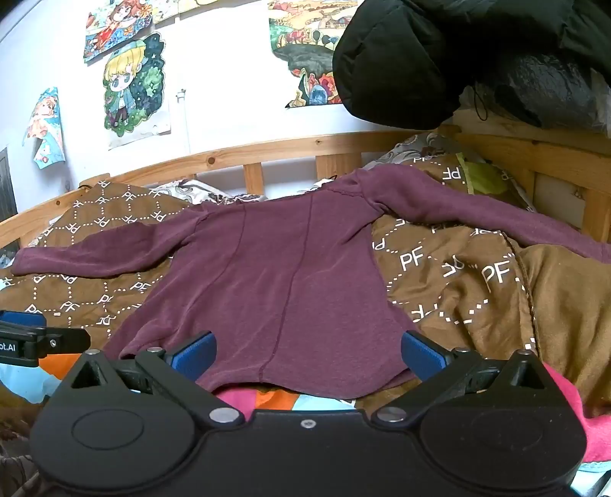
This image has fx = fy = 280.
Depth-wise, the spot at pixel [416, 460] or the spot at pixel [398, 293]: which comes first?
the spot at pixel [416, 460]
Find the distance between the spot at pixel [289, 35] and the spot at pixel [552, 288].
832 millimeters
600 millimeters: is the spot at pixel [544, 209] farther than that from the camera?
no
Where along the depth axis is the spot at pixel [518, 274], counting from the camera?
203 millimeters
